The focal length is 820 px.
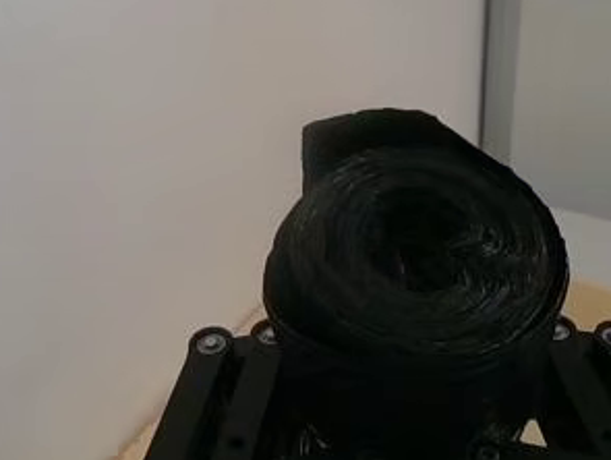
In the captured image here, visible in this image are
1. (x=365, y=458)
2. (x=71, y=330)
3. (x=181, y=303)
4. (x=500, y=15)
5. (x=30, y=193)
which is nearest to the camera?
(x=365, y=458)

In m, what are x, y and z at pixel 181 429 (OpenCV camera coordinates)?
(-0.021, 0.034, 0.143)

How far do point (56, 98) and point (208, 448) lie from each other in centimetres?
26.2

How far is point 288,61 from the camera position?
21.14 inches

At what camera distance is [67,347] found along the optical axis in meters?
0.42

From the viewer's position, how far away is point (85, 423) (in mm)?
449

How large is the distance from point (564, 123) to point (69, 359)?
67.0 centimetres

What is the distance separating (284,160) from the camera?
0.57m

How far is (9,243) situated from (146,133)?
0.310ft

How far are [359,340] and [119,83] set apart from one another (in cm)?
31.0

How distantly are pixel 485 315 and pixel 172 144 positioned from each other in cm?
35.0

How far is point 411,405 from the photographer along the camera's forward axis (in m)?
0.12

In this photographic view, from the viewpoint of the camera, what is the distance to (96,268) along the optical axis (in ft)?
1.39

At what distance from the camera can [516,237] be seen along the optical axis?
0.13m

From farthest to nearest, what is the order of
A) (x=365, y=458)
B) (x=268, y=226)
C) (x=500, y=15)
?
(x=500, y=15), (x=268, y=226), (x=365, y=458)

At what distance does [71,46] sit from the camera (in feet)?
1.21

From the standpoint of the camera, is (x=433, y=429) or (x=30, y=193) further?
(x=30, y=193)

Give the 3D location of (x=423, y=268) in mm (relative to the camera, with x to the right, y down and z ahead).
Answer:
(20, 6, 134)

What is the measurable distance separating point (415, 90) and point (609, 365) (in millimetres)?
636

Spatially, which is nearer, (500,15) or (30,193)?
(30,193)

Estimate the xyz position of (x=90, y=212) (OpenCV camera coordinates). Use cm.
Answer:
(-10.4, -0.9, 40.9)

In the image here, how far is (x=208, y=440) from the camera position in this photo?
0.473ft
